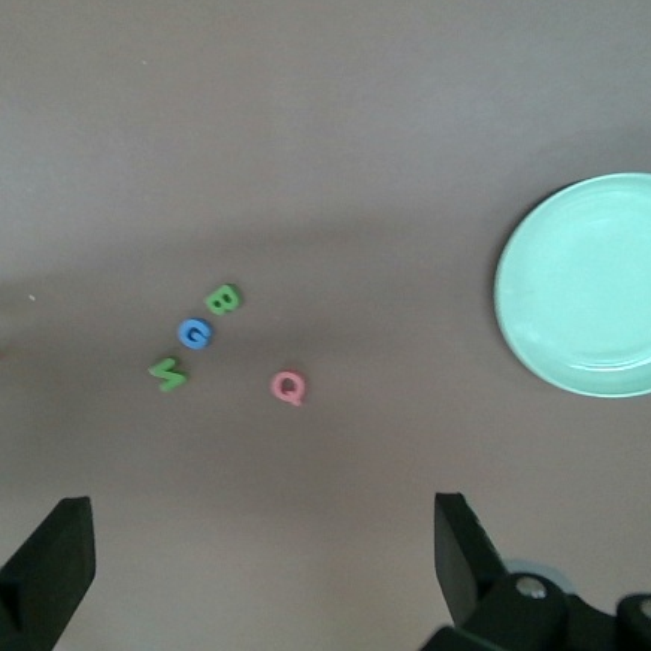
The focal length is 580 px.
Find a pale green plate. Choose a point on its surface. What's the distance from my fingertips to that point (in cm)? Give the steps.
Where the fingertips would meet: pixel (264, 505), depth: about 16.4 cm
Pale green plate: pixel (621, 284), depth: about 51.7 cm
Ahead = object depth - fingertip depth = 51.7 - 16.4 = 35.3 cm
Right of the fingertips: about 29.8 cm
Down from the fingertips: about -6.9 cm
Distance = sqrt(ahead^2 + right^2 + down^2) = sqrt(35.3^2 + 29.8^2 + (-6.9)^2) = 46.7 cm
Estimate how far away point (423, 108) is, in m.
0.52
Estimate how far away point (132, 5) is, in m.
0.55
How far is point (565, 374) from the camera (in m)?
0.53
